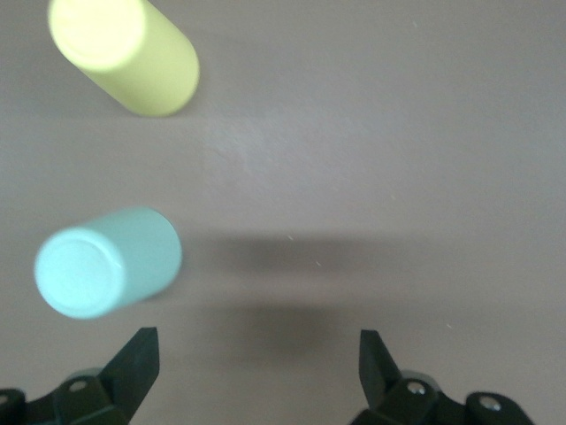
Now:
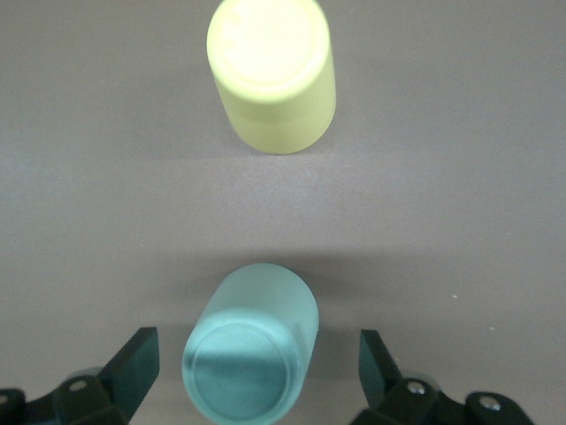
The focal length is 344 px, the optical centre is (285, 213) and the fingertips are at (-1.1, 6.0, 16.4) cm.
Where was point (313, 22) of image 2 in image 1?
[129, 6]
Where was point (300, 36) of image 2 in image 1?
[121, 20]
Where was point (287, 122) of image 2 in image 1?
[134, 90]
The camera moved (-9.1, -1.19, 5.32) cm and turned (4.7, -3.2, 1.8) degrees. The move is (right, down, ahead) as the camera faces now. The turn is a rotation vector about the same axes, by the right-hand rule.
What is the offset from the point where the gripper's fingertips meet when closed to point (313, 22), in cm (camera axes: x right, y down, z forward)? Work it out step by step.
In image 1: (129, 6)
Lens distortion: small
Corrected for the turn = (129, 6) rotated by (-4.7, 3.2, -1.8) degrees = (152, 51)
Parallax in x = 152 - 313 = -161 px
Pixels from centre = 152 - 285 = -133 px
Depth = (focal length * move right - pixels from centre * move ahead) / parallax = (344 * (-9.1) - (-133) * 5.32) / (-161) = (-3130.4 - (-707.56)) / (-161) = -2422.84 / (-161) = 15.0 cm
Right of the camera = (x - centre x) * depth / focal length = (313 - 285) * 15.0 / 344 = 1.2 cm
Down from the camera = (y - centre y) * depth / focal length = (22 - 213) * 15.0 / 344 = -8.3 cm
Offset = (right, down, depth) - fingertips = (1.2, -8.3, 15.0) - (-1.1, 6.0, 16.4) = (2.3, -14.3, -1.4) cm
Between the fingers? no
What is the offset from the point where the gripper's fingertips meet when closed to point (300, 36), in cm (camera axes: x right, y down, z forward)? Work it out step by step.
In image 1: (121, 20)
Lens distortion: small
Corrected for the turn = (121, 20) rotated by (-4.7, 3.2, -1.8) degrees = (145, 64)
Parallax in x = 145 - 300 = -155 px
Pixels from centre = 145 - 285 = -140 px
Depth = (focal length * move right - pixels from centre * move ahead) / parallax = (344 * (-9.1) - (-140) * 5.32) / (-155) = (-3130.4 - (-744.8)) / (-155) = -2385.6 / (-155) = 15.4 cm
Right of the camera = (x - centre x) * depth / focal length = (300 - 285) * 15.4 / 344 = 0.7 cm
Down from the camera = (y - centre y) * depth / focal length = (36 - 213) * 15.4 / 344 = -7.9 cm
Offset = (right, down, depth) - fingertips = (0.7, -7.9, 15.4) - (-1.1, 6.0, 16.4) = (1.8, -13.9, -1.0) cm
Between the fingers? no
